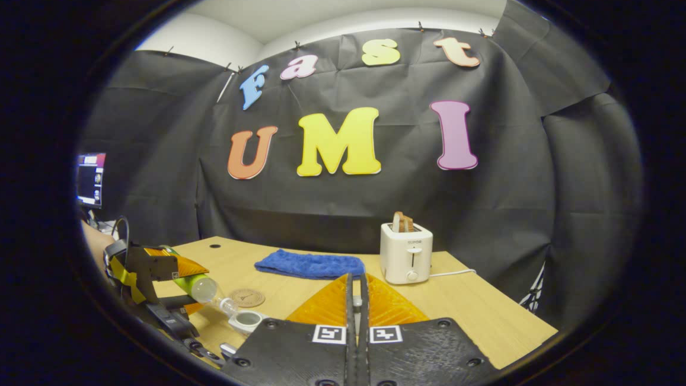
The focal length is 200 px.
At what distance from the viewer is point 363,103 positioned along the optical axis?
71.6cm

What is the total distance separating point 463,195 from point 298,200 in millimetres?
631

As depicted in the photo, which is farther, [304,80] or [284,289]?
[304,80]

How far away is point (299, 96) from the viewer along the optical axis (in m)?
0.820

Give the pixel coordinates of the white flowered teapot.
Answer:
(247, 319)

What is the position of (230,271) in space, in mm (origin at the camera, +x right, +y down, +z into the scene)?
(-376, 291, 497)

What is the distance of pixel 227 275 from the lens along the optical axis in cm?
46.1

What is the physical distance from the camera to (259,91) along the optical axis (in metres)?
0.918

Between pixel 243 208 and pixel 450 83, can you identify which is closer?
pixel 450 83

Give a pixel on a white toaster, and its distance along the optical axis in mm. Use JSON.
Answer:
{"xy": [405, 252], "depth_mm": 427}

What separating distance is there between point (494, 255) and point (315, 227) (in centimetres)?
71.7

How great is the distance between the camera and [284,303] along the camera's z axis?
0.357 m

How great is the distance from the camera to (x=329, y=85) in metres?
0.775

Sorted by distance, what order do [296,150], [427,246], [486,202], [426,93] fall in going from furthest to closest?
[296,150] → [426,93] → [486,202] → [427,246]

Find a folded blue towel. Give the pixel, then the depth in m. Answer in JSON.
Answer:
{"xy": [309, 265], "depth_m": 0.572}

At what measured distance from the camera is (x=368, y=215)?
0.680 m

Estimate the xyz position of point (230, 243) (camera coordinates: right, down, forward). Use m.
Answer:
(-0.562, 0.284, 0.789)

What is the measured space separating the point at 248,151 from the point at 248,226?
0.427 meters

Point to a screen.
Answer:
[90, 180]

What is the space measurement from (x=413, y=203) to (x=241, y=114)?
3.559 ft

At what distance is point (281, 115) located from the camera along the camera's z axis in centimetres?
84.0
